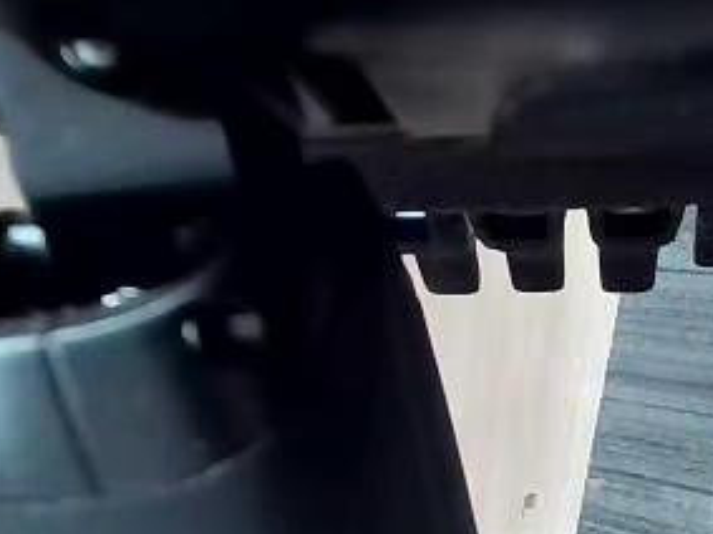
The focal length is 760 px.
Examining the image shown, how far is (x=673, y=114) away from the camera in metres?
0.051

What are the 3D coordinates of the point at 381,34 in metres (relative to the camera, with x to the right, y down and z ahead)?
(0.002, -0.013, 0.048)

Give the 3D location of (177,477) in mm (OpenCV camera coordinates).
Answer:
(-11, 14, 51)

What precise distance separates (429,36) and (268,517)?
0.106 ft

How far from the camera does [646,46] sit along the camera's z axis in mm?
46

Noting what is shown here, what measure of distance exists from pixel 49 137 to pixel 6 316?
1.2cm

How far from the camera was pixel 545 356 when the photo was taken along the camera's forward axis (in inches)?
23.94

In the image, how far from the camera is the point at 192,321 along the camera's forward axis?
50mm

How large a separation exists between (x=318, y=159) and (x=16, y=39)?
1.8 cm

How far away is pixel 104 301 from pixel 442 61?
1.01 inches

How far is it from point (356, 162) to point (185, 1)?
17 mm

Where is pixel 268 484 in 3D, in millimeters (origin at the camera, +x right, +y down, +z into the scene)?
(-6, 15, 52)

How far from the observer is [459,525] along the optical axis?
6.8 centimetres

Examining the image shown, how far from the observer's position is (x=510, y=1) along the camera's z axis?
0.045 meters

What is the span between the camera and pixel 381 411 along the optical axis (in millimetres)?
58

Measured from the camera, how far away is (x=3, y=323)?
0.170 ft

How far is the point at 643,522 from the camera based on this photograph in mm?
581

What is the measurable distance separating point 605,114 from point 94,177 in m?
0.033
